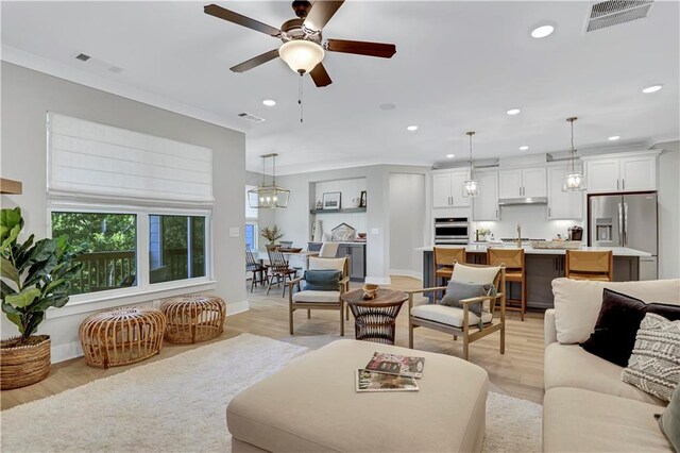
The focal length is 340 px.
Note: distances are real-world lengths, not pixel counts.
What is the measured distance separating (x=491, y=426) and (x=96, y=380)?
9.80 feet

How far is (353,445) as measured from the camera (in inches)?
51.6

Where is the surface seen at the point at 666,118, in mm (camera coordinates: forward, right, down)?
(4910, 4666, -1540)

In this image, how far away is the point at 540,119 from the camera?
4922 millimetres

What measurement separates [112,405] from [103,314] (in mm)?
1188

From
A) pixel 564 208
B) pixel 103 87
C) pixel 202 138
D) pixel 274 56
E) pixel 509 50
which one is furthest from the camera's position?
pixel 564 208

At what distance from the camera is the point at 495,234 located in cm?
768

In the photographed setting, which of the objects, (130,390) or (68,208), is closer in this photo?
(130,390)

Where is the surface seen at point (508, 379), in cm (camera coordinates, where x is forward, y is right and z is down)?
(282, 138, 125)

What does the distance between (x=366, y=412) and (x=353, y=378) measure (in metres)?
0.33

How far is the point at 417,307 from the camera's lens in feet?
11.0

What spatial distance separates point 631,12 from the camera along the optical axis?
245cm

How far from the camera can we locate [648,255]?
4363mm

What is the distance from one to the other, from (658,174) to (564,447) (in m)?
6.87

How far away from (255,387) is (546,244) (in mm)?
4927

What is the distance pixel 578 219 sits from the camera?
673cm

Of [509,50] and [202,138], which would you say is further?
[202,138]

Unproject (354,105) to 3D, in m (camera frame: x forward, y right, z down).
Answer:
(4.39, 0.18, -1.54)

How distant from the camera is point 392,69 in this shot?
11.0 ft

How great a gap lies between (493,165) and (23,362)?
794 cm

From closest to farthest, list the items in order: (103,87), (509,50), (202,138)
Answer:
1. (509,50)
2. (103,87)
3. (202,138)

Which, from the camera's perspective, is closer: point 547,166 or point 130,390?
point 130,390

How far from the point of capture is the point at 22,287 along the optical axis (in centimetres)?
282
